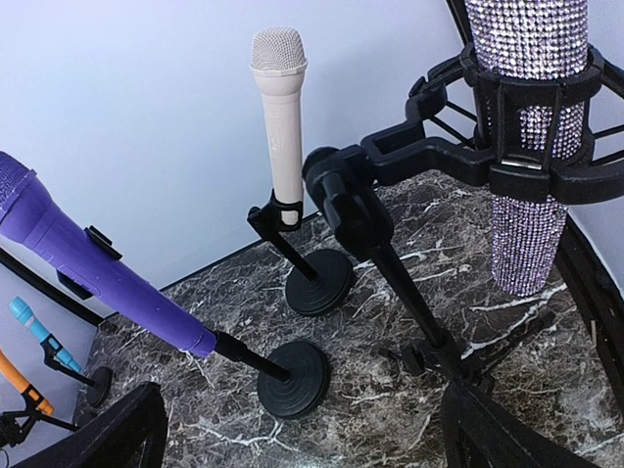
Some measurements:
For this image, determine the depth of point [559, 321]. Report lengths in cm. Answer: 27.9 cm
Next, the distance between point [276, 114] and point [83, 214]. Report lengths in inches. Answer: 22.9 in
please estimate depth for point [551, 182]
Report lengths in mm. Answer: 75 mm
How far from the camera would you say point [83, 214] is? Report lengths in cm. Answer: 62.2 cm
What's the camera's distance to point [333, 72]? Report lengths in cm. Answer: 45.8 cm
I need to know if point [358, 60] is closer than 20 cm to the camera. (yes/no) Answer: no
